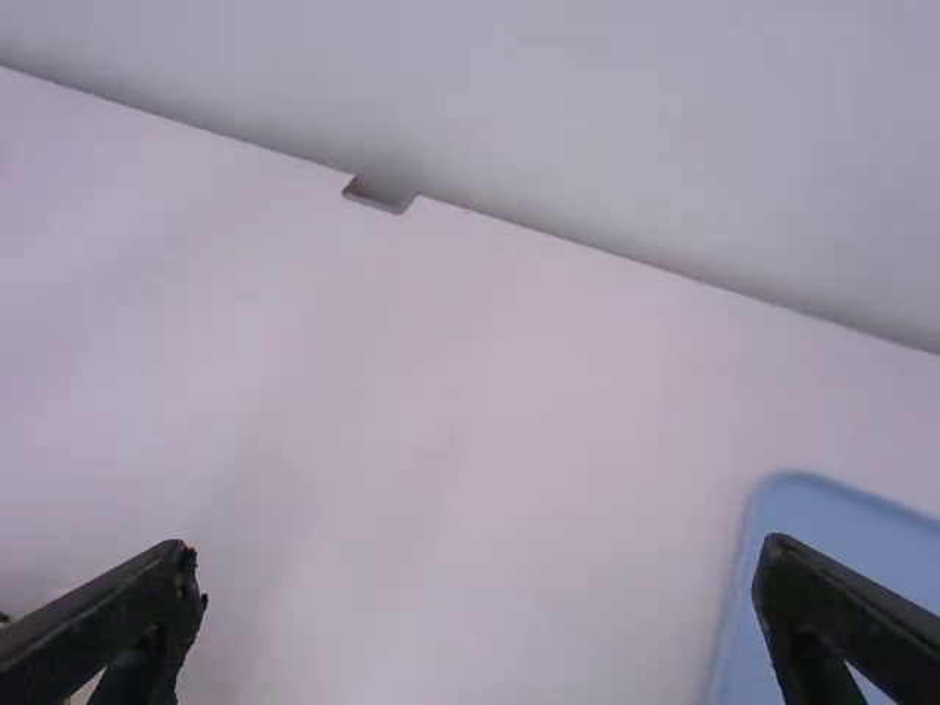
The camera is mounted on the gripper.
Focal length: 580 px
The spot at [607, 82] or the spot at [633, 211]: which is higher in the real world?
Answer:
spot at [607, 82]
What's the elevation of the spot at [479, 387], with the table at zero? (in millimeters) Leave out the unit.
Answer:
0
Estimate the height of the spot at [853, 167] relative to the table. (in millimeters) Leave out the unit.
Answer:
117
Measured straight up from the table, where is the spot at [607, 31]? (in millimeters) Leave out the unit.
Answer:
165
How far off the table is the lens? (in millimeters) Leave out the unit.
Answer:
352
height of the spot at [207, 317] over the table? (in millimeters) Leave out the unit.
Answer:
0
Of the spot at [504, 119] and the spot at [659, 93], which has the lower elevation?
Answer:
spot at [504, 119]
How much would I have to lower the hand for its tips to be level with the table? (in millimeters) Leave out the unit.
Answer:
254
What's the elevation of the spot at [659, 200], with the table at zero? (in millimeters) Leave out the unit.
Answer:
50
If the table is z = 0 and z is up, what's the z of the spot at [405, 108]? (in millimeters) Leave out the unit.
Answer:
70
